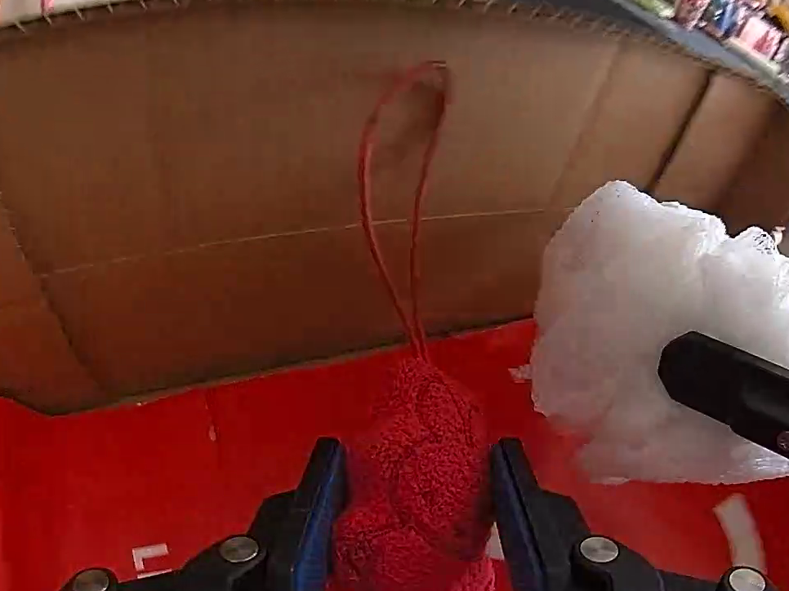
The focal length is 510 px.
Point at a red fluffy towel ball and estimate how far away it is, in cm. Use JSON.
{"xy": [412, 514], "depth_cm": 9.6}
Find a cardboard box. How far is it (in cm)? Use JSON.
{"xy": [223, 188], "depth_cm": 10.9}
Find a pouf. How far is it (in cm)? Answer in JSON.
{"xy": [657, 335], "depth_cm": 11.2}
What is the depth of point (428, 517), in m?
0.096
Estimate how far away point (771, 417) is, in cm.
8.8
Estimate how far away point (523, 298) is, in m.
0.209
